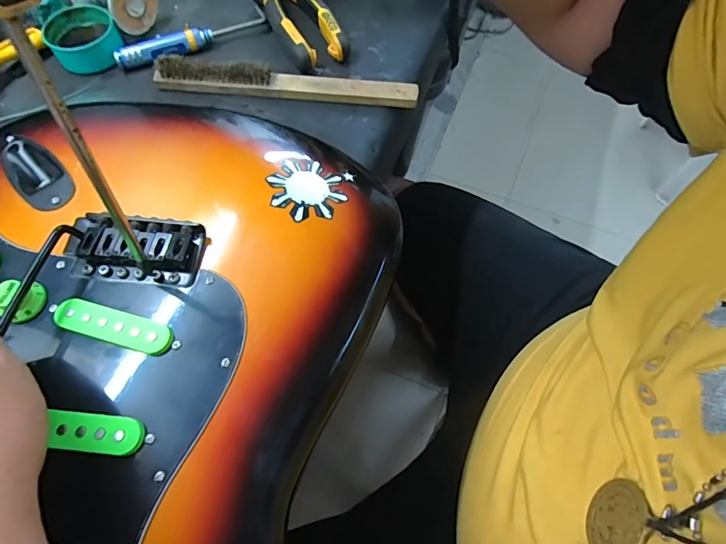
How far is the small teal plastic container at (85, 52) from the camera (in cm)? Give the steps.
Edge pixels: (43, 39), (122, 39)
Actual size: about 7.4 cm
Apparent size = 122 - 43 = 79 px
Focal length: about 440 px
Distance = focal length * actual size / apparent size = 440 * 7.4 / 79 = 41.2 cm
